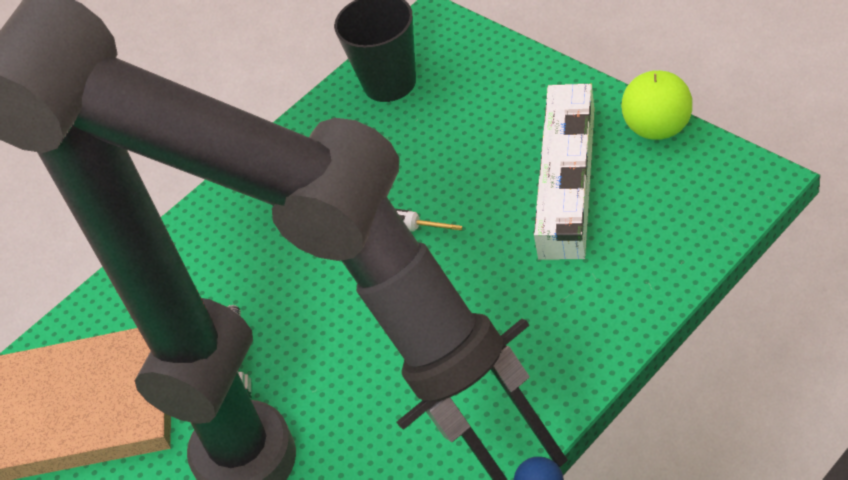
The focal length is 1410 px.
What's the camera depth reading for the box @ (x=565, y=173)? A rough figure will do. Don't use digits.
four feet

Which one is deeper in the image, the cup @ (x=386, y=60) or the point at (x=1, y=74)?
the cup @ (x=386, y=60)

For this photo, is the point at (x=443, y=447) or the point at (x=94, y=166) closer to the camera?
the point at (x=94, y=166)

